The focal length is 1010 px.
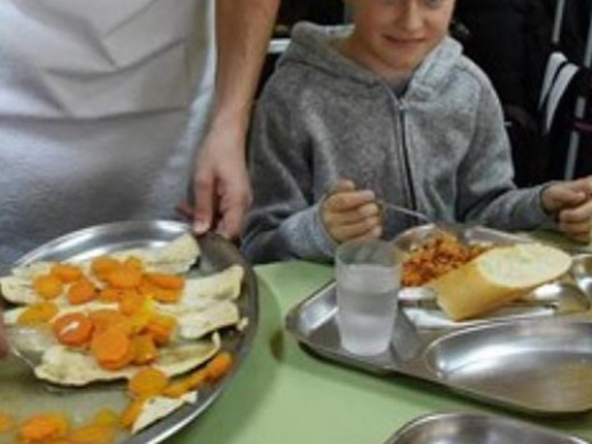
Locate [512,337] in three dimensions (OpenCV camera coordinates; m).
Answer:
(0.24, 0.13, 1.14)

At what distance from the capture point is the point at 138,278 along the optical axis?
3.86 ft

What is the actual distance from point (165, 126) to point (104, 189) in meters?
0.13

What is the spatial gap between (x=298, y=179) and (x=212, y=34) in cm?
25

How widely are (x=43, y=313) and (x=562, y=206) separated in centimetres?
70

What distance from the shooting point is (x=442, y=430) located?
0.97 m

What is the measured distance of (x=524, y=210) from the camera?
1427 millimetres

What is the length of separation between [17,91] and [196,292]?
396mm

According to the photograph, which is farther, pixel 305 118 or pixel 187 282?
pixel 305 118

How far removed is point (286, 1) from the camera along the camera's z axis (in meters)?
2.71

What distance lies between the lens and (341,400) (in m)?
1.04

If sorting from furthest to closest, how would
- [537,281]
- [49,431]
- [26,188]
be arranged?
[26,188]
[537,281]
[49,431]

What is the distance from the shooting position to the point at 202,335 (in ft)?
3.57

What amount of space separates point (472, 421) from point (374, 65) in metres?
0.70

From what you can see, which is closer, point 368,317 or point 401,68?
point 368,317

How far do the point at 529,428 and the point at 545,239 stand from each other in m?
0.48

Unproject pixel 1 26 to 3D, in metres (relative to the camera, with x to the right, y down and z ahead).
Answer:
(-0.38, -0.25, 1.29)

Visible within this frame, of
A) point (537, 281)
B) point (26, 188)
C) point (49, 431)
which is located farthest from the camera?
point (26, 188)

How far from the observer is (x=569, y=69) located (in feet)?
8.52

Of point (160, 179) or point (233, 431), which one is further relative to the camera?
point (160, 179)

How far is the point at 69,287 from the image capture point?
1161 millimetres

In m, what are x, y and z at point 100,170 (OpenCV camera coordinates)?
(-0.28, -0.07, 1.42)

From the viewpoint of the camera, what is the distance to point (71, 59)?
4.36ft
